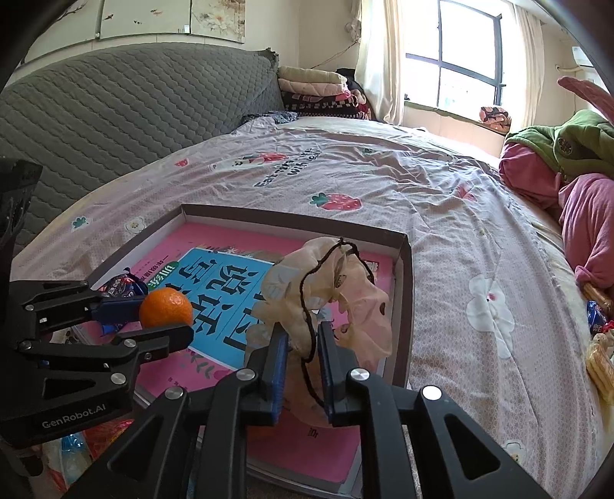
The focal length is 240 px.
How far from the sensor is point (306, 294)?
4.58 inches

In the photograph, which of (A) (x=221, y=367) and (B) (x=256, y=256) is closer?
(A) (x=221, y=367)

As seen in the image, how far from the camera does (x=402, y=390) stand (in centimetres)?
7.1

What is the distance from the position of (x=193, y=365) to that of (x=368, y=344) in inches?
4.76

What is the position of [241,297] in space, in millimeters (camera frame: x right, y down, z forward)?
(-55, 25, 198)

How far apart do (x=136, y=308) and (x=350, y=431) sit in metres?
0.160

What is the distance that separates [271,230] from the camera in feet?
0.889

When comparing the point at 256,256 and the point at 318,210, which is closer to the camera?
the point at 256,256

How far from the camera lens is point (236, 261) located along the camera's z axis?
0.237 m

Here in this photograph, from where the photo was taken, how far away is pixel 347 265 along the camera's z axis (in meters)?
0.126

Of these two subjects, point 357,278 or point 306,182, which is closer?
point 357,278

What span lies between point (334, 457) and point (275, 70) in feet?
6.336

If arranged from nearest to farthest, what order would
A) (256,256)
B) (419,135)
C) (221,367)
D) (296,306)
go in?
(296,306) < (221,367) < (256,256) < (419,135)

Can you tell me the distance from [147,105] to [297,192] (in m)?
0.796

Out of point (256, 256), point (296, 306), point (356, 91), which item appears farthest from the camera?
point (356, 91)

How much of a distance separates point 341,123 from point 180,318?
1.338 metres

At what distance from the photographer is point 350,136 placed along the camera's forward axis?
659 millimetres

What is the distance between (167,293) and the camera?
136 mm

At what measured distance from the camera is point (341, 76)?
51.96 inches

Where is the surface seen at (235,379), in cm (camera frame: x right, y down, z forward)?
(-2.4, 3.8, 7.2)

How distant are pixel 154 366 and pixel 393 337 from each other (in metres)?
0.178

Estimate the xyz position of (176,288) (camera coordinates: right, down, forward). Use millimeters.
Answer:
(-126, 19, 207)

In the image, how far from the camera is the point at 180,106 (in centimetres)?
72.7
